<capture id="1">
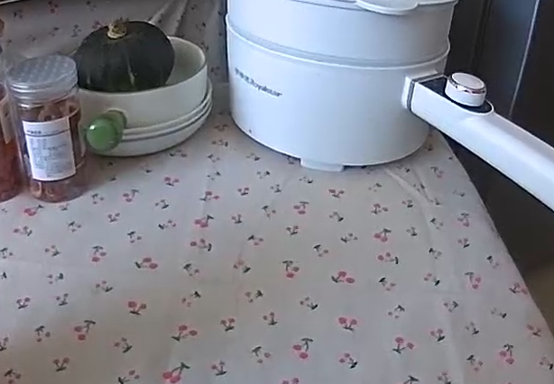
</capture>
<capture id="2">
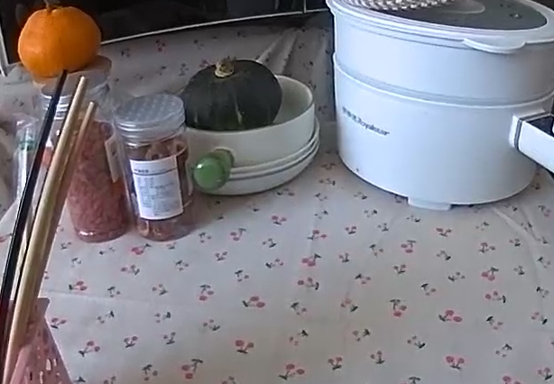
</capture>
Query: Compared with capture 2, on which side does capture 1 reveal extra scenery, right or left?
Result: Right
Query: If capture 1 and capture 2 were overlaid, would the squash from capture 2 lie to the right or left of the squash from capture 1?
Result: Right
